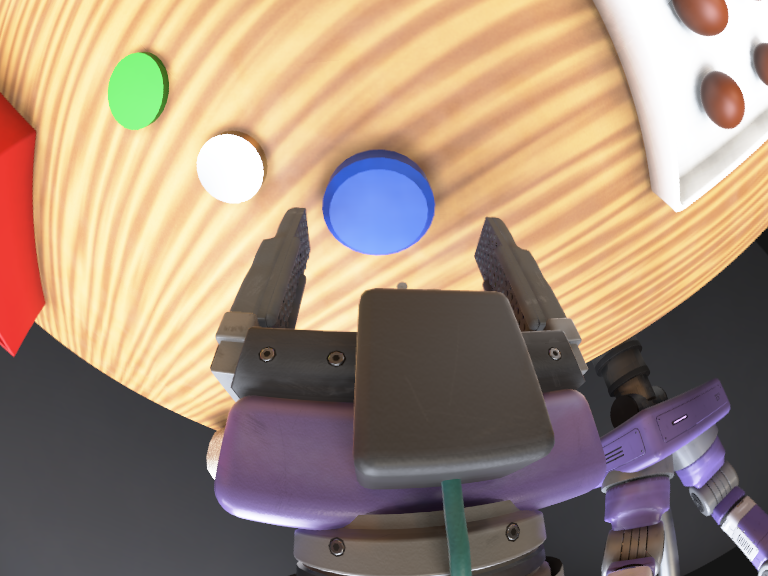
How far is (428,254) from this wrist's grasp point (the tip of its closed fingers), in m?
0.06

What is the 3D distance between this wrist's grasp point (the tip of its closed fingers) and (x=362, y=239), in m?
0.03

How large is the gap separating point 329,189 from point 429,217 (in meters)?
0.06

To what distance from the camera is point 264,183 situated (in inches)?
6.46

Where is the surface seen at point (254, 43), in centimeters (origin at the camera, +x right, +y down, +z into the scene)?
(-6.8, -12.8, 10.4)

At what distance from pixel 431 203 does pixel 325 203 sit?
0.06m

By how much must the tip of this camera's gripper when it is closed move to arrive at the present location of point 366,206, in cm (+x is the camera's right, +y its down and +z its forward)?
(-1.6, -1.5, 0.2)

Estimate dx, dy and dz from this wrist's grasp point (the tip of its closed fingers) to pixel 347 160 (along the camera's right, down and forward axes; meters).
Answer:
(-0.027, -0.042, -0.002)

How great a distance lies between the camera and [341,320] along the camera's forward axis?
257 mm

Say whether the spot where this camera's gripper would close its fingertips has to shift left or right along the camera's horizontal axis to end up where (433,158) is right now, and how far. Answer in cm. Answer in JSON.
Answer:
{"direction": "right", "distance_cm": 2.2}

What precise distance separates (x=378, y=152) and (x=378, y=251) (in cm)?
6.1

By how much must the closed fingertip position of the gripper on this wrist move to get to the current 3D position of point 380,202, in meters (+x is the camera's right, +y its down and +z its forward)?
(-0.008, -0.017, 0.001)

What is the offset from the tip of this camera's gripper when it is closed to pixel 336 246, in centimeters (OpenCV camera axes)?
(-4.0, 0.1, 4.6)

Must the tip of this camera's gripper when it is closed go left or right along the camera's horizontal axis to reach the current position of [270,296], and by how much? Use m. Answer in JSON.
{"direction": "left", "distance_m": 0.046}

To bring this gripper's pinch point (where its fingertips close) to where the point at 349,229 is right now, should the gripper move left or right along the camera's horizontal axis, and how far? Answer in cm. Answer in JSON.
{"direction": "left", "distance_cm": 2.7}

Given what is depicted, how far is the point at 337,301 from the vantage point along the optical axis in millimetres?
240

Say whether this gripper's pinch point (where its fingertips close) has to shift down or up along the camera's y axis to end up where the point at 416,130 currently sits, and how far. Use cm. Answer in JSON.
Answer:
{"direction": "up", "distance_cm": 5.7}

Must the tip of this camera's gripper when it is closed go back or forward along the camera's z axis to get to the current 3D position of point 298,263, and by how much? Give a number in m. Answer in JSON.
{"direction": "back", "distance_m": 0.021}

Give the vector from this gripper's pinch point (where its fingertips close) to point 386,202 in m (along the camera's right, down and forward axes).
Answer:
(-0.005, -0.017, 0.001)

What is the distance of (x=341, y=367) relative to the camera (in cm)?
6.8
